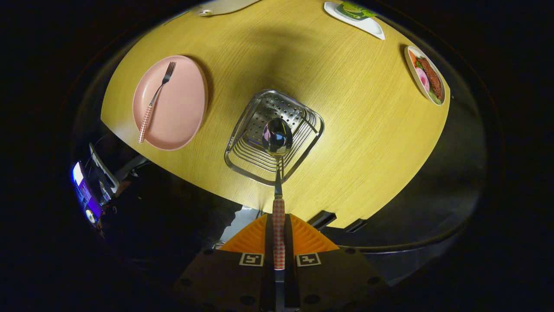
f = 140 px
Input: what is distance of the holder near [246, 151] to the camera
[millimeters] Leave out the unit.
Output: 247
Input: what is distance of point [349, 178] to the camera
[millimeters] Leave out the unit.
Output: 276
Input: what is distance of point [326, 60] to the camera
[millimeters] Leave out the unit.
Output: 157
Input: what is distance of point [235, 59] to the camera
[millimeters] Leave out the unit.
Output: 160
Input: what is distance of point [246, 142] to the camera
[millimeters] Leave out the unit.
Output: 234
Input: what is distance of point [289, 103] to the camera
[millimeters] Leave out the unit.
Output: 193
